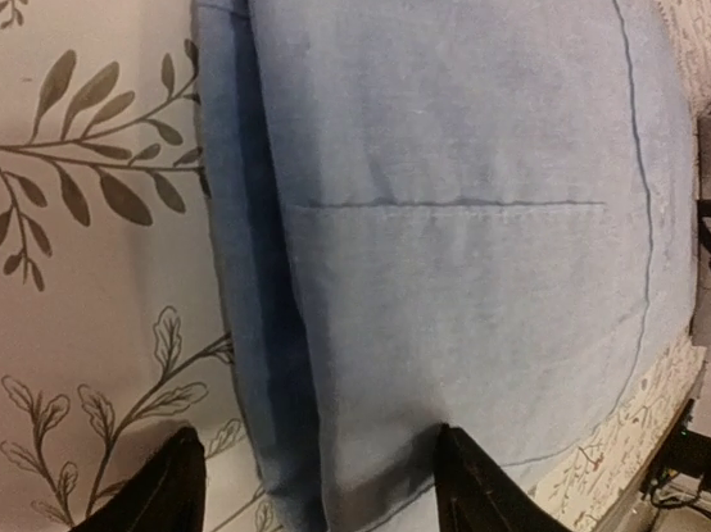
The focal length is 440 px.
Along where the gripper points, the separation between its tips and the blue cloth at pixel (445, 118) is 46 mm.
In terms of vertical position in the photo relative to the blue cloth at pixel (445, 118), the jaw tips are further down.
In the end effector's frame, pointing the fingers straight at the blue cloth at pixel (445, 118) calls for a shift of 32 mm to the right and 66 mm up.
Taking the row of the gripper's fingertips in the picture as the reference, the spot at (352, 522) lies below it.
